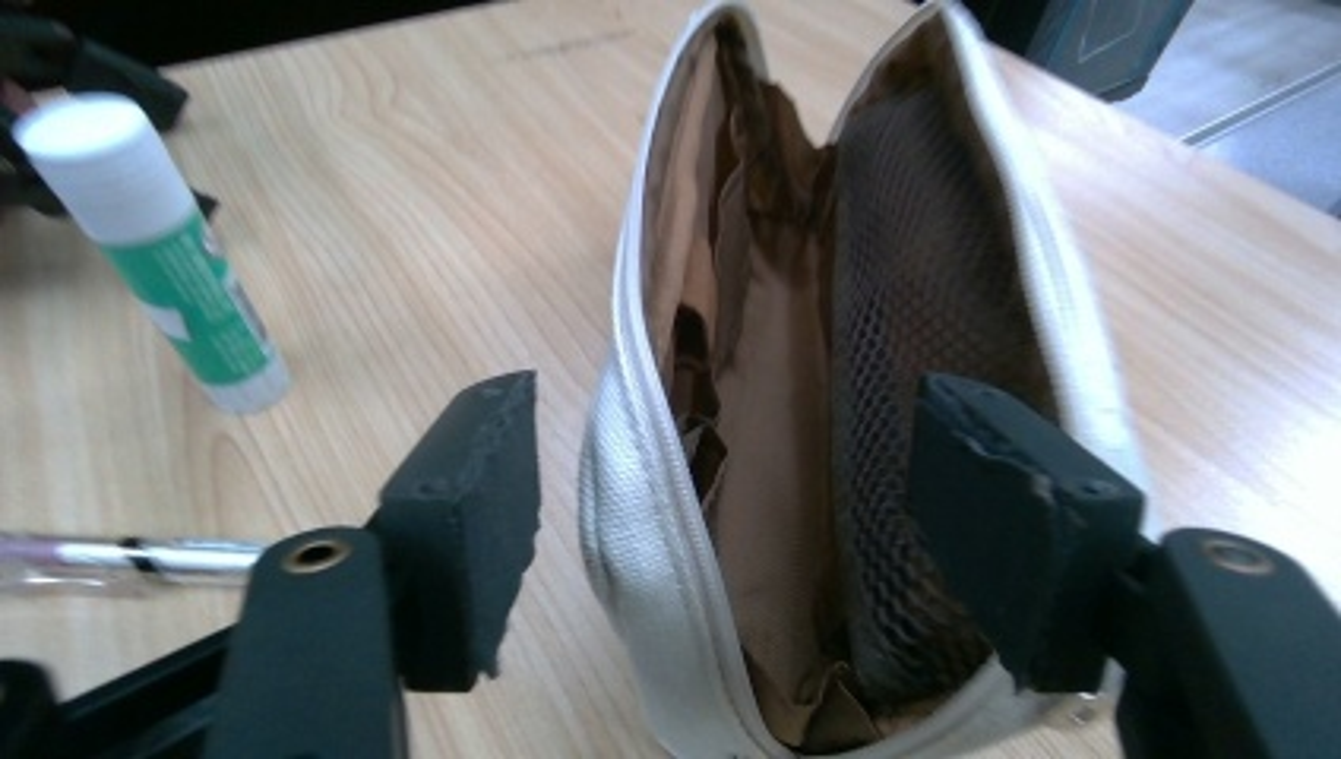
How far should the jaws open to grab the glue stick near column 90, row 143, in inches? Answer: 1.0 inches
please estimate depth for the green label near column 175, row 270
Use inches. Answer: 7.1 inches
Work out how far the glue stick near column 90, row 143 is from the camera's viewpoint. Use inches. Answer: 6.0 inches
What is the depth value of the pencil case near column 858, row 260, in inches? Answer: 7.9 inches
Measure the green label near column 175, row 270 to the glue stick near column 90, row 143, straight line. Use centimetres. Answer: 3.7 centimetres
